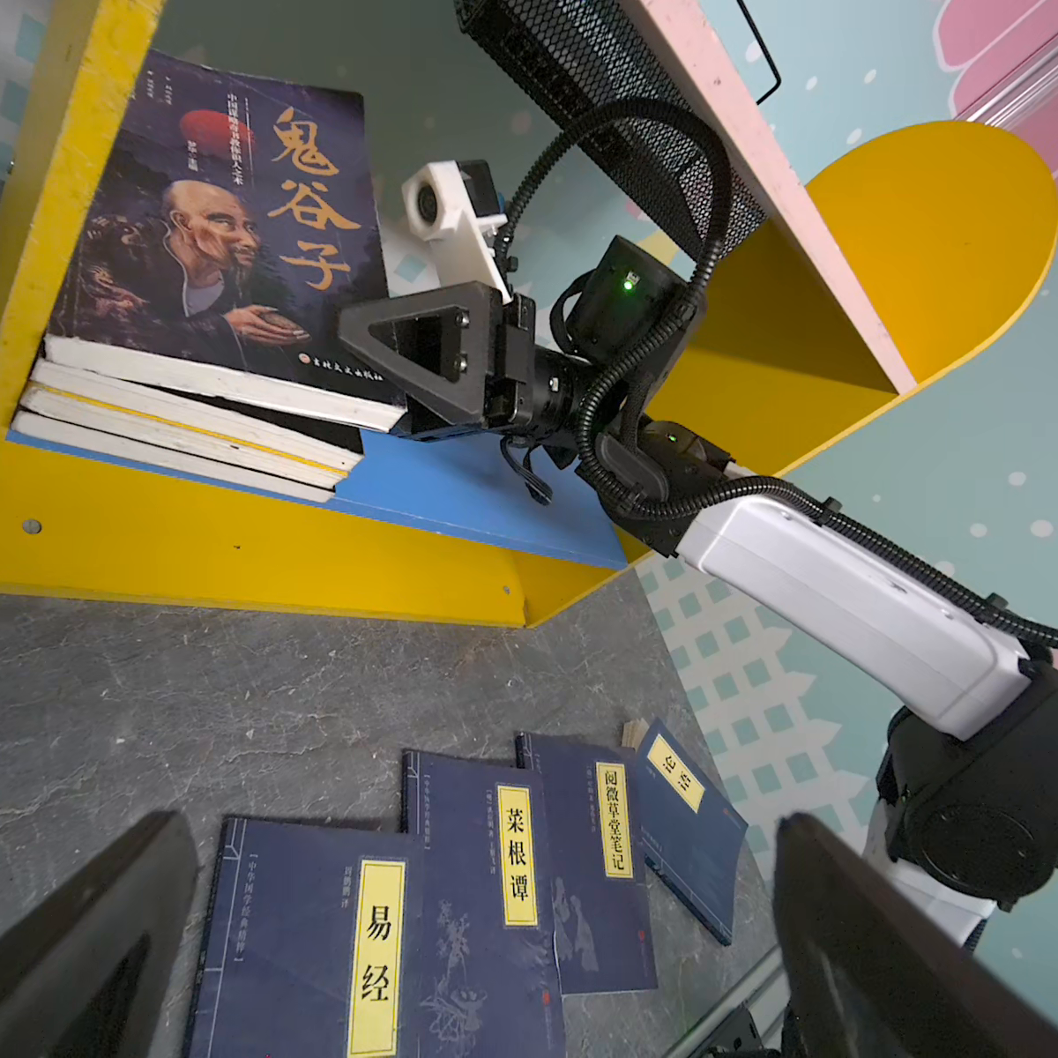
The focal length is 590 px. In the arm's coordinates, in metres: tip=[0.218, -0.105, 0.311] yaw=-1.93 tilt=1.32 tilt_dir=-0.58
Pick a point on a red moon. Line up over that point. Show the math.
Red moon: pixel (216, 131)
Where the gripper would land: (11, 1033)
Offset right in the picture ≈ -0.108 m, after correcting for the viewing angle (in raw pixels, the point is right of the landing spot)
Offset up in the picture ≈ 0.326 m
Picture right, in the arm's axes = (cos(yaw), sin(yaw)) = (cos(-1.93), sin(-1.93)) = (-0.352, -0.936)
Picture up, in the arm's axes = (-sin(yaw), cos(yaw)) = (0.936, -0.352)
Move = offset right × picture right + offset up × picture up = -0.108 × (-0.352, -0.936) + 0.326 × (0.936, -0.352) = (0.343, -0.014) m
Target = tip + move = (0.218, -0.105) + (0.343, -0.014) = (0.561, -0.119) m
Distance to move = √(0.343² + (-0.014)²) = 0.343 m
Lined up to begin with (within 0.02 m)? 0.343 ≥ 0.02, so no
